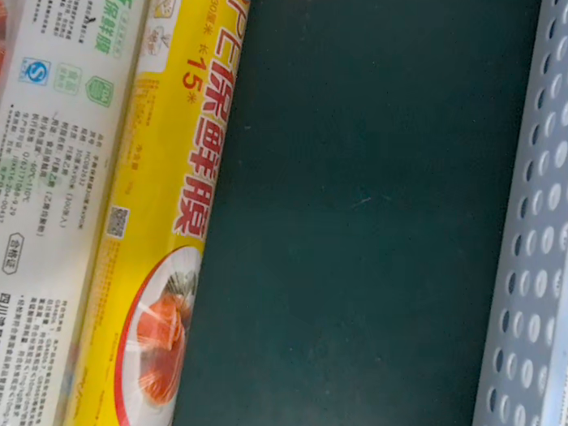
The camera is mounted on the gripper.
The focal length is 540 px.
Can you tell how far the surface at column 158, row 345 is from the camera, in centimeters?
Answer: 19.9
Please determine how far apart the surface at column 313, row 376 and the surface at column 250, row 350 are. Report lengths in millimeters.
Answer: 29
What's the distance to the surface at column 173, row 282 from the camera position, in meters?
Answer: 0.202
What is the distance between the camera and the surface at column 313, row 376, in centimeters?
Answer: 23.2
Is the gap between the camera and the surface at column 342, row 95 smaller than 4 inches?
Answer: Nope.
